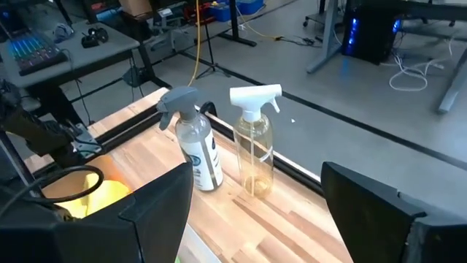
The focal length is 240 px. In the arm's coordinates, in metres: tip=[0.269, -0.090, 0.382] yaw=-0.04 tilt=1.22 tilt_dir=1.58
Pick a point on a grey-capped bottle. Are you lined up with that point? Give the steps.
Grey-capped bottle: at (198, 147)
Going straight down, the gripper lands: below the picture
Gap right in the picture: about -0.118 m
Gap up in the picture: about 0.265 m
Picture right, in the arm's axes = (cos(yaw), sin(yaw)) = (cos(-0.04), sin(-0.04)) = (0.999, -0.040)
Picture up, in the arm's axes = (-sin(yaw), cos(yaw)) = (0.040, 0.999)
Move = gap right * picture right + gap up * picture up = -0.118 * (0.999, -0.040) + 0.265 * (0.040, 0.999) = (-0.107, 0.269) m
New position = tip + move = (0.269, -0.090) + (-0.107, 0.269) = (0.162, 0.179) m
Length of the move = sqrt((-0.107)^2 + 0.269^2) = 0.289 m
Lined up (within 0.02 m)? 0.289 >= 0.02, so no
